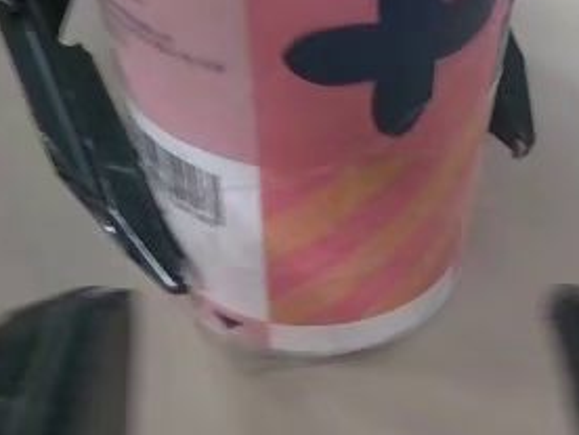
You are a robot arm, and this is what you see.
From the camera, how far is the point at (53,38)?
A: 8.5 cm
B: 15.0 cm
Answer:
B
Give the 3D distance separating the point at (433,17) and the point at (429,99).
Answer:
1.4 cm.
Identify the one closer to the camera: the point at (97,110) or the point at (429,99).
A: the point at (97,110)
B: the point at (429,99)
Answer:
B
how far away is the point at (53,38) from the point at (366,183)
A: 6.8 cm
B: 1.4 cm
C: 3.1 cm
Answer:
A
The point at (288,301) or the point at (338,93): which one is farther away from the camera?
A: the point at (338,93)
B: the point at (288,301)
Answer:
B
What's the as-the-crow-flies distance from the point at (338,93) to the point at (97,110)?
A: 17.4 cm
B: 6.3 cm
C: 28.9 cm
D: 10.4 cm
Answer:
B
